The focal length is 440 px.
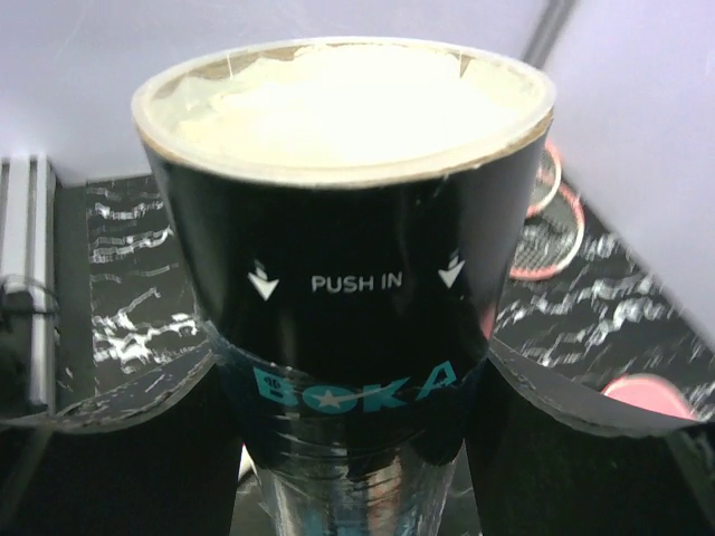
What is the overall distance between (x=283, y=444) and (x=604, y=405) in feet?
0.20

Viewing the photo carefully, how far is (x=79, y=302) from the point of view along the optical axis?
1.513ft

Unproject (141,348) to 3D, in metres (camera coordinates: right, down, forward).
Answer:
(-0.222, 0.076, 0.437)

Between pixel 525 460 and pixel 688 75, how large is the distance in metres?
0.63

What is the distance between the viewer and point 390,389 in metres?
0.07

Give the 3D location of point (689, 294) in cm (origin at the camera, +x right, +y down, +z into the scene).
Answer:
(43.6, 2.8, 57.5)

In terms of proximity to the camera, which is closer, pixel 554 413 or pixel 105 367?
pixel 554 413

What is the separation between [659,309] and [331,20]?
57.4cm

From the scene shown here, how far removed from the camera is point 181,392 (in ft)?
0.28

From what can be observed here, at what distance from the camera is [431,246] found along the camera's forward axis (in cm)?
5.7

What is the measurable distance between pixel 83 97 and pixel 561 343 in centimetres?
64.6

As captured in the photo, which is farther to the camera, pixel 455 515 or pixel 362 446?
pixel 455 515

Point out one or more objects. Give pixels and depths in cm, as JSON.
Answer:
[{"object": "tube", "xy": [346, 279], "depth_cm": 5.8}]

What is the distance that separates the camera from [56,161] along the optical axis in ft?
1.87

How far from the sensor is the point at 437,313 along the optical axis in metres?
0.07

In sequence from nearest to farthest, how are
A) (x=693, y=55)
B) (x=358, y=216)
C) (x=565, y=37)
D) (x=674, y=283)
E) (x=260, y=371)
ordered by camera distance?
(x=358, y=216), (x=260, y=371), (x=693, y=55), (x=674, y=283), (x=565, y=37)

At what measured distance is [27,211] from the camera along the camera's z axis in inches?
20.01

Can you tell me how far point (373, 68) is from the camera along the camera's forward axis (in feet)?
0.29
